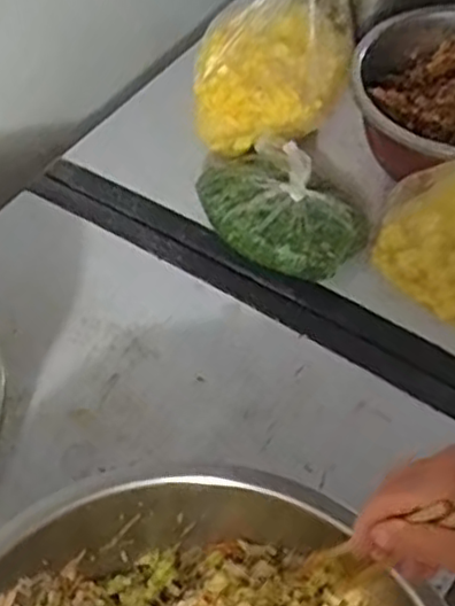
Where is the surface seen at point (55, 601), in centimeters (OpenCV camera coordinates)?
(-13.7, 23.6, 56.3)

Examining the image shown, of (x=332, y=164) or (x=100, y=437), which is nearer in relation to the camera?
(x=100, y=437)

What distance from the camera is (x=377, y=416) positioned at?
733 mm

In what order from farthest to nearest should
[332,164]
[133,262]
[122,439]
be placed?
1. [332,164]
2. [133,262]
3. [122,439]

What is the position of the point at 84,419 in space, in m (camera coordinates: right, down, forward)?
(-0.140, 0.114, 0.725)

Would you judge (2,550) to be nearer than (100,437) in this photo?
Yes

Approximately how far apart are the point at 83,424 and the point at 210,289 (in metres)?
0.210

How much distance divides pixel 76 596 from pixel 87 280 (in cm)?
38.0

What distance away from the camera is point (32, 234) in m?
0.879

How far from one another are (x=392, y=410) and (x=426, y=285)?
0.487 feet

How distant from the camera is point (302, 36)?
89.8 cm

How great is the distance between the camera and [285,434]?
698 mm

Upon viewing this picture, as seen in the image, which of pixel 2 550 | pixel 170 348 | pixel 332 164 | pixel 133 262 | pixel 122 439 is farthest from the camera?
pixel 332 164

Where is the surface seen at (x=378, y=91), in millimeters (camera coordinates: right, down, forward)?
(166, -229, 907)

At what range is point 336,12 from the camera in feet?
3.068

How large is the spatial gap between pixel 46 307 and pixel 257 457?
299mm

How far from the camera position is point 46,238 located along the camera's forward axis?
0.879 metres

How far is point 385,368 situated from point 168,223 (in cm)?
30.5

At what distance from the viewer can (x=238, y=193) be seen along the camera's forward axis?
0.841 meters

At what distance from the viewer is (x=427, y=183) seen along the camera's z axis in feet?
2.613

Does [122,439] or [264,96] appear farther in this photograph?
[264,96]

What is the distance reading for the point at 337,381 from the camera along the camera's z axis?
2.453 feet

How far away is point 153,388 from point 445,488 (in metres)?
0.395
